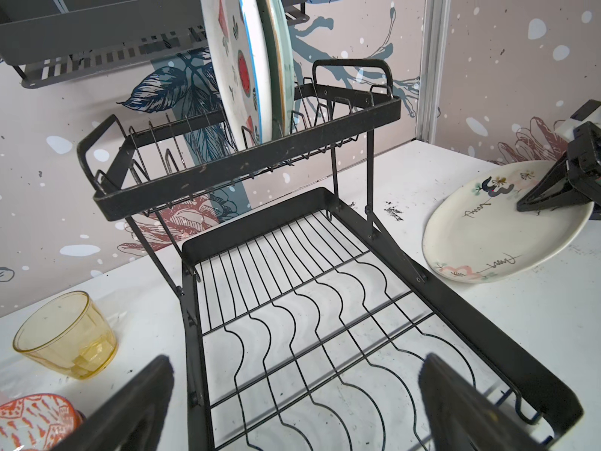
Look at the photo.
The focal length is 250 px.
The mint plate at (280, 66) — how much sideways and how much up or down to line up?

left by 0.7 centimeters; up by 9.8 centimeters

Please estimate the fingertips' distance from the two-tier black dish rack at (246, 164).

14.1 centimeters

How far are you from the cream plate at (489, 234)? Measure from the fingertips.

41.1 centimeters

What's the remaining forward stroke to the mint plate at (280, 66)?

14.5 centimeters

